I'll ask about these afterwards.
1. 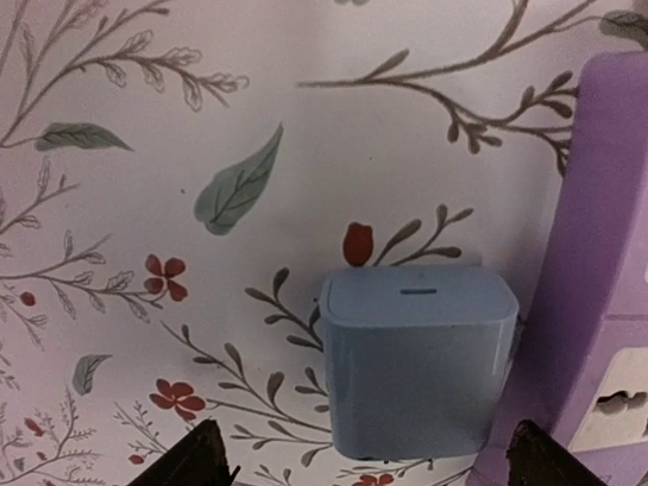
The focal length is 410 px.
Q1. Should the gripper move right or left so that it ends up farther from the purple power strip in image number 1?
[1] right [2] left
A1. 2

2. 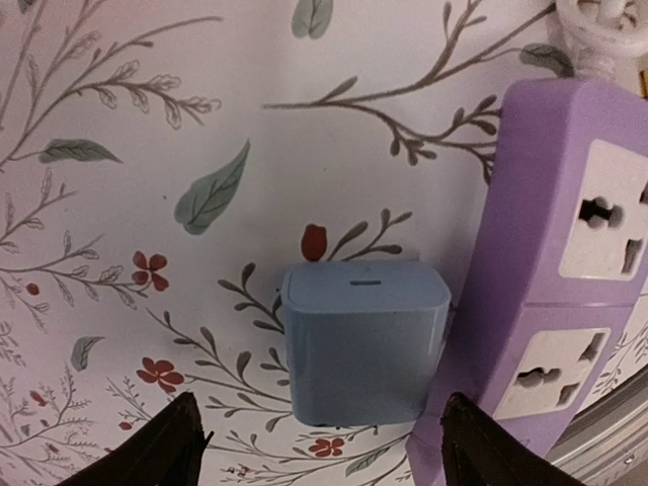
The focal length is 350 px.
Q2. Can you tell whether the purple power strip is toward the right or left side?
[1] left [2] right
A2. 2

